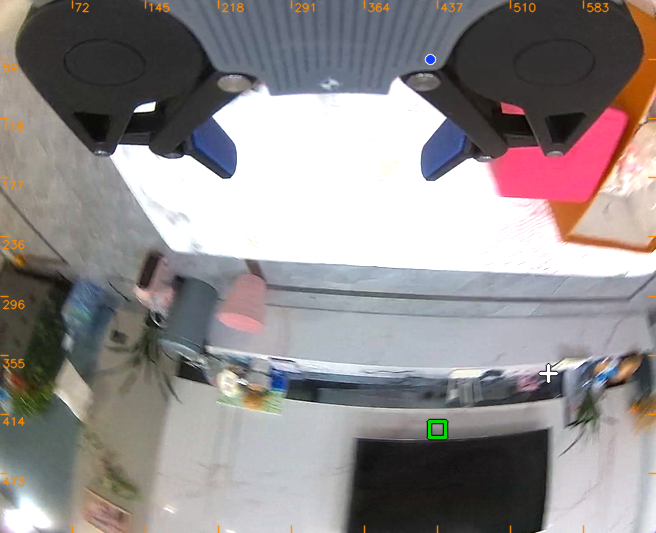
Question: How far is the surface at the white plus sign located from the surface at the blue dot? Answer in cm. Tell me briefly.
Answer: Roughly 219.7 cm.

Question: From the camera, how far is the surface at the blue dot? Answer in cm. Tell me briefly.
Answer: That's 4.6 cm.

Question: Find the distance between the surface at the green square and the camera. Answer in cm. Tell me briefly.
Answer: Its depth is about 156.2 cm.

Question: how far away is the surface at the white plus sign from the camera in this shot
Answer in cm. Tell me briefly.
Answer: Depth: 159.9 cm.

